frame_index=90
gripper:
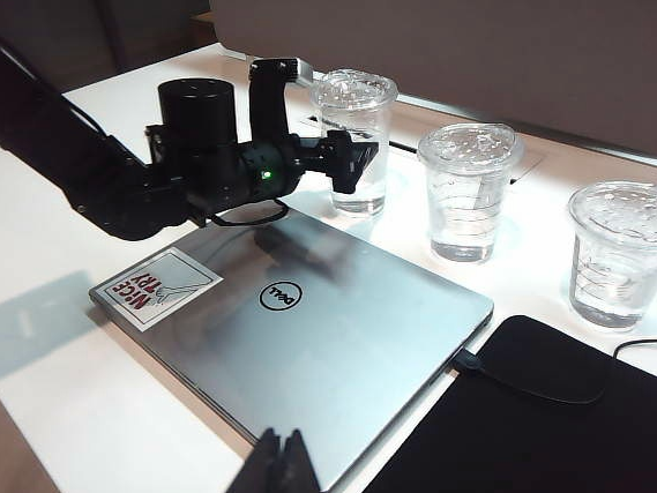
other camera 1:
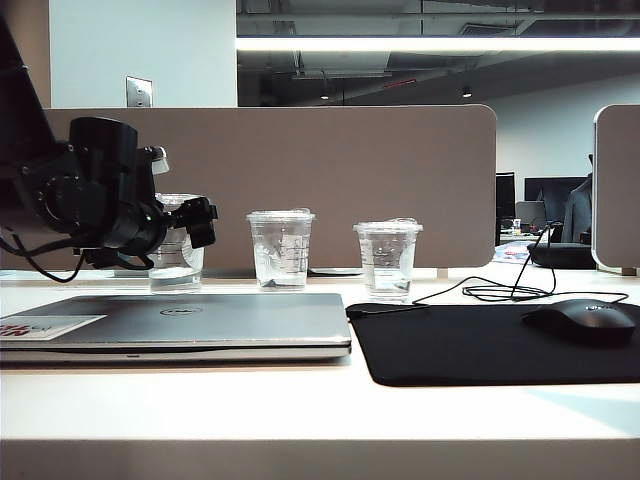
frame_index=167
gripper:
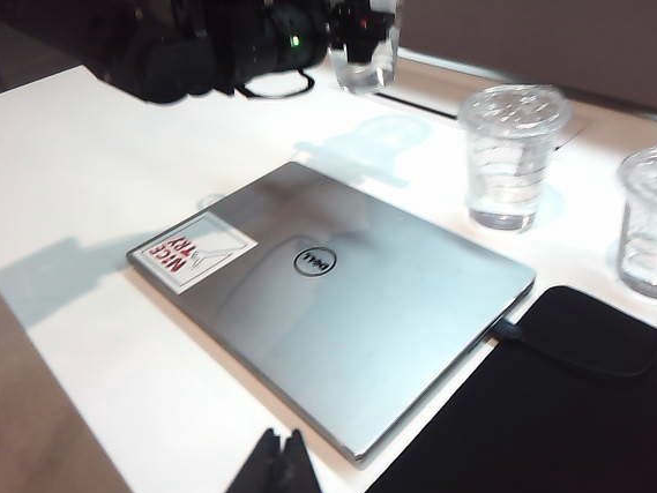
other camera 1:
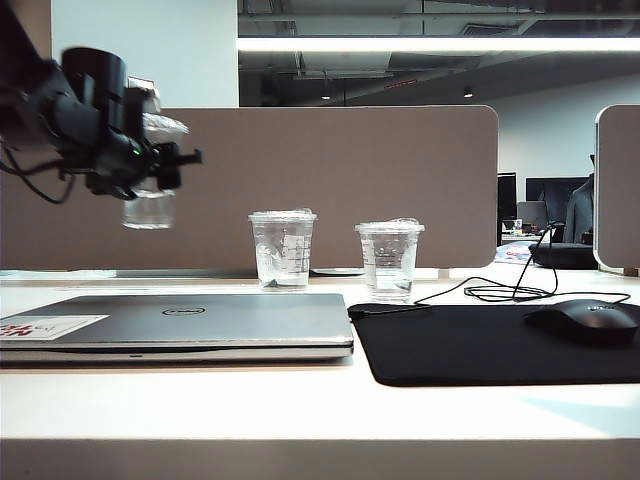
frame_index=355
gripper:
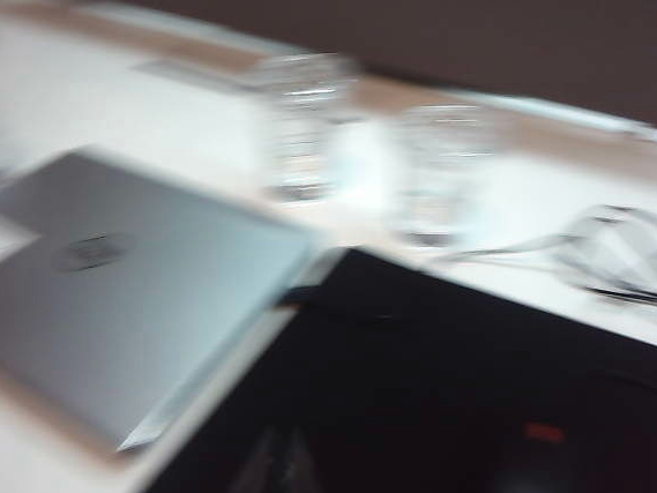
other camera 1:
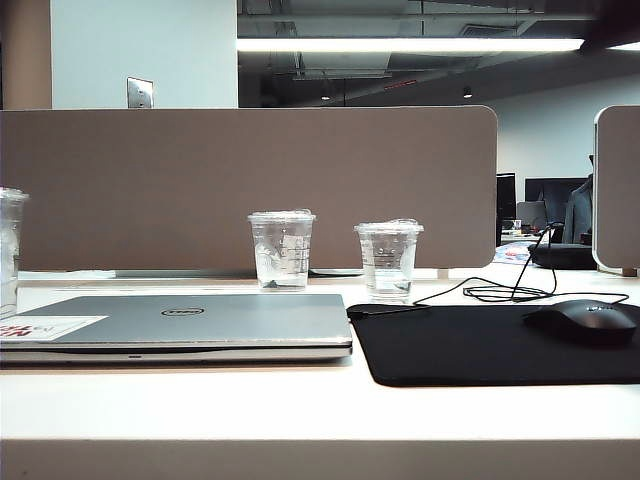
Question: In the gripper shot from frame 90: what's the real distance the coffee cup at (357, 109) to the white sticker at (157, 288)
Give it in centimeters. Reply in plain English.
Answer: 27.2cm or so.

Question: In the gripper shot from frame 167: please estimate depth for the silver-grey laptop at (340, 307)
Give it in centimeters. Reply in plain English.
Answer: Roughly 44.6cm.

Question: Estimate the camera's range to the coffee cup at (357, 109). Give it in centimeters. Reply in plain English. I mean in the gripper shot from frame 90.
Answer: I'd estimate 54.5cm.

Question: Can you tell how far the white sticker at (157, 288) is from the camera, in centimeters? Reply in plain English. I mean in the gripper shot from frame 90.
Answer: Close to 52.5cm.

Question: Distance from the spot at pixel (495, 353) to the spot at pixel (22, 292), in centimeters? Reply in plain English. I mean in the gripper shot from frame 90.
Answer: About 48.4cm, straight-line.

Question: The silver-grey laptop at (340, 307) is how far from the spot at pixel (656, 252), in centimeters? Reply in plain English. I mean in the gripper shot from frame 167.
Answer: About 25.2cm, straight-line.

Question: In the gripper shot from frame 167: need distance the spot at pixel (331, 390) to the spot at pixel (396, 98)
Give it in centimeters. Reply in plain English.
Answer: approx 53.8cm

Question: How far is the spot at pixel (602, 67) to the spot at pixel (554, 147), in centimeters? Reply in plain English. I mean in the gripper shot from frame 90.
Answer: Around 12.2cm.

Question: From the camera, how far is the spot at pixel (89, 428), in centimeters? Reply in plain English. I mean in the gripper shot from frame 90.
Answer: Estimated at 41.9cm.

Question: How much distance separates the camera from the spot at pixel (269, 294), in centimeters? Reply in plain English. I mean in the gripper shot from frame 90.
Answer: Around 50.2cm.

